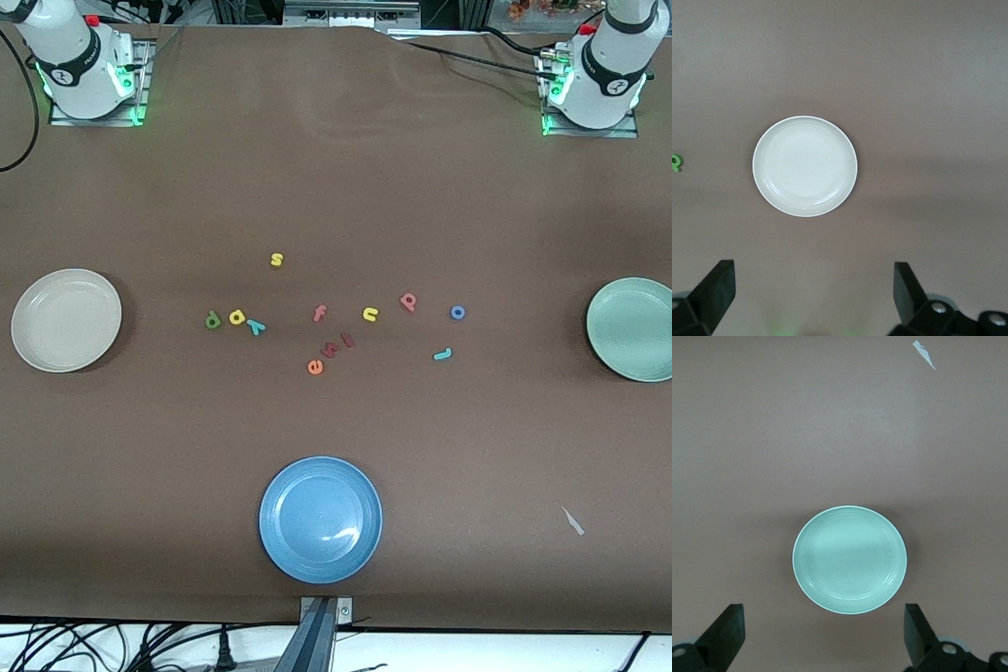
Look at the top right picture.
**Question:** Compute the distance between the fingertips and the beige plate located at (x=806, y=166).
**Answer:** 381 millimeters

